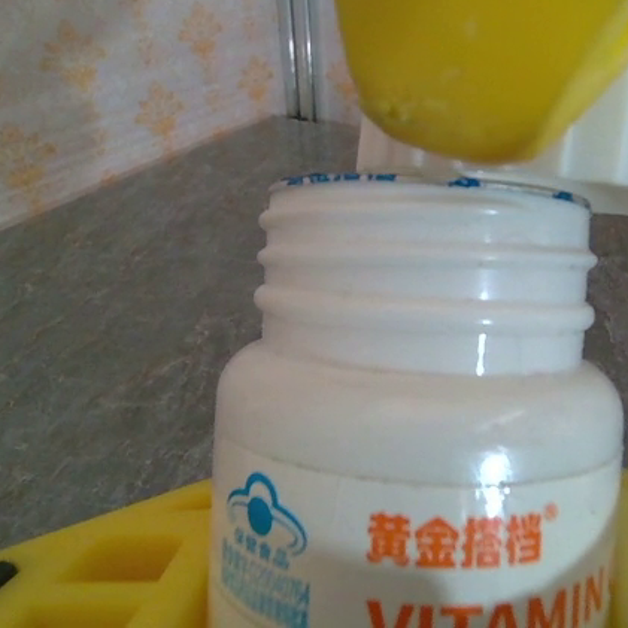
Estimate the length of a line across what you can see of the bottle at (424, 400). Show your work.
Physical size ≈ 4.3 cm
Endpoints: (218, 400), (618, 400)
Size in the image = 618 - 218 = 400 px
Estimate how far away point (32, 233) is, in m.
0.421
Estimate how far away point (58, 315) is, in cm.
33.6
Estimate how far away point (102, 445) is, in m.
0.255
